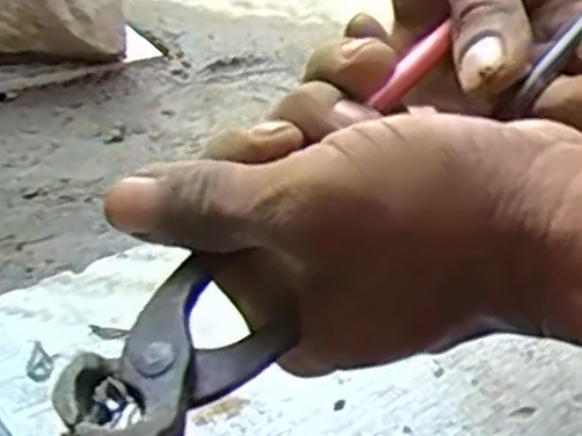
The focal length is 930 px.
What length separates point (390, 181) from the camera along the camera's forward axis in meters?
0.187

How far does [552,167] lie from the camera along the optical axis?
7.61 inches

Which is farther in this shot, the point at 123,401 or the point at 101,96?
the point at 101,96

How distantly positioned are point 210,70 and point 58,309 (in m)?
0.508

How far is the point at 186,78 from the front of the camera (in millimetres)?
825

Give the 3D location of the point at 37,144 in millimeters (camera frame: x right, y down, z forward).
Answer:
(-190, -55, 696)

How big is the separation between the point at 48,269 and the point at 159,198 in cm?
34.7

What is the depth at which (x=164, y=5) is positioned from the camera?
3.381 feet

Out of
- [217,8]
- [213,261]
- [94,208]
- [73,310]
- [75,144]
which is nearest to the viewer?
[213,261]

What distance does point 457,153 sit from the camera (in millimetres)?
189

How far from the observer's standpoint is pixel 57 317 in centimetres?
35.0

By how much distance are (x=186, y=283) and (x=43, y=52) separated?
25.21 inches

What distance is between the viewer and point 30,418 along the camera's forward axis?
30.3 cm

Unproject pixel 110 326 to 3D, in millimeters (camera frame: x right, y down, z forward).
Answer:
(-66, 40, 344)

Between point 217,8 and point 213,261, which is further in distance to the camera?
point 217,8

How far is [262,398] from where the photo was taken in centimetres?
30.5

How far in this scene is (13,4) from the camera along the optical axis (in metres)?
0.767

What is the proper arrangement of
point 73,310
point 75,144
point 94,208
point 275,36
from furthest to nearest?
point 275,36
point 75,144
point 94,208
point 73,310

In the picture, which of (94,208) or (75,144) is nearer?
(94,208)

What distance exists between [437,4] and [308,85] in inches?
2.76

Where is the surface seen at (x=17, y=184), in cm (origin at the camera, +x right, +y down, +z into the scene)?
(-18.8, -2.3, 64.0)

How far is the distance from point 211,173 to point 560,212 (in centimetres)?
7.7

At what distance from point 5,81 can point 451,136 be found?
678 millimetres
